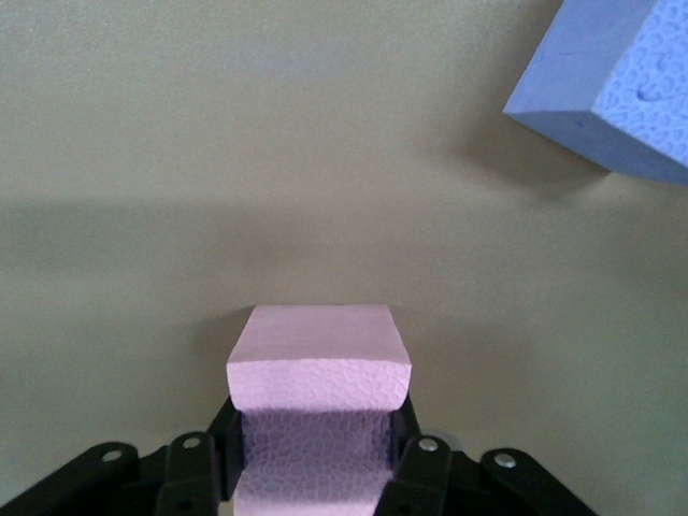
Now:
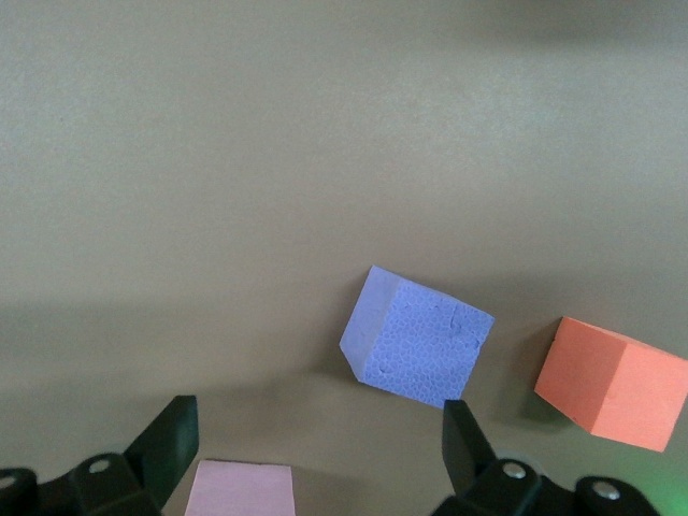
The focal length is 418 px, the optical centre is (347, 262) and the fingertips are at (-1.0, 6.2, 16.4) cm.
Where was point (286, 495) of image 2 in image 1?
[385, 326]
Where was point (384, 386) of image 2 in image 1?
[635, 128]
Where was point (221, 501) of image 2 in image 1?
[289, 334]
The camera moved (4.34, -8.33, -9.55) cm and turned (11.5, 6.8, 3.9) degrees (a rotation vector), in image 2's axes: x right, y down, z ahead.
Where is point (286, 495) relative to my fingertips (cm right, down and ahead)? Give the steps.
Same point in image 1: (385, 326)
Lens distortion: small
Without the rotation = (385, 326) rotated by (-11.5, -6.8, -3.9) degrees = (343, 414)
Parallax in y = 414 - 495 = -81 px
Pixels from centre = 414 - 262 = 152 px
Depth = (focal length · move down - pixels from centre · move ahead) / parallax = (418 · (-8.33) - 152 · (-9.55)) / (-81) = (-3481.94 - (-1451.6)) / (-81) = -2030.34 / (-81) = 25.1 cm
Right of the camera = (x - centre x) · depth / focal length = (286 - 347) · 25.1 / 418 = -3.7 cm
Down from the camera = (y - centre y) · depth / focal length = (495 - 262) · 25.1 / 418 = 14.0 cm
From the fingertips = (right, down, depth) - fingertips = (-3.7, 14.0, 25.1) - (-1.0, 6.2, 16.4) = (-2.7, 7.8, 8.7) cm
Between the fingers? no
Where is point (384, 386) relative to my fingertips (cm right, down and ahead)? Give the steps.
Same point in image 1: (635, 128)
Lens distortion: small
Without the rotation = (635, 128) rotated by (-11.5, -6.8, -3.9) degrees = (551, 206)
Parallax in y = 206 - 386 = -180 px
Pixels from centre = 206 - 262 = -56 px
Depth = (focal length · move down - pixels from centre · move ahead) / parallax = (418 · (-8.33) - (-56) · (-9.55)) / (-180) = (-3481.94 - 534.8) / (-180) = -4016.74 / (-180) = 22.3 cm
Right of the camera = (x - centre x) · depth / focal length = (384 - 347) · 22.3 / 418 = 2.0 cm
Down from the camera = (y - centre y) · depth / focal length = (386 - 262) · 22.3 / 418 = 6.6 cm
From the fingertips = (right, down, depth) - fingertips = (2.0, 6.6, 22.3) - (-1.0, 6.2, 16.4) = (3.0, 0.4, 5.9) cm
Between the fingers? no
